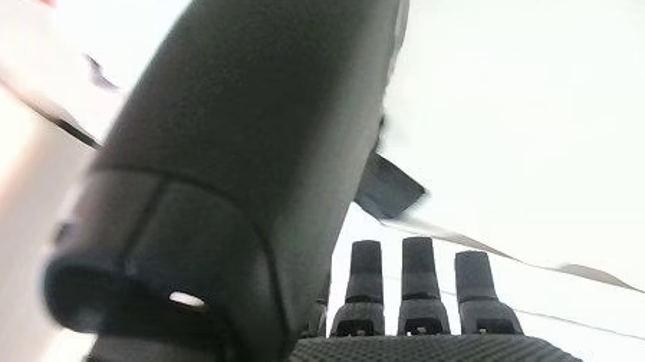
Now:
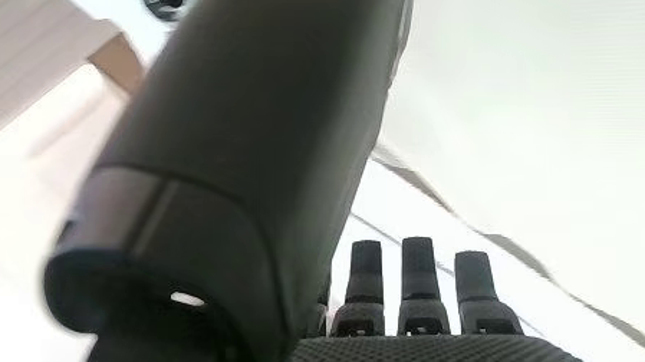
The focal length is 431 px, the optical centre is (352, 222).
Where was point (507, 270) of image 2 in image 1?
[602, 314]
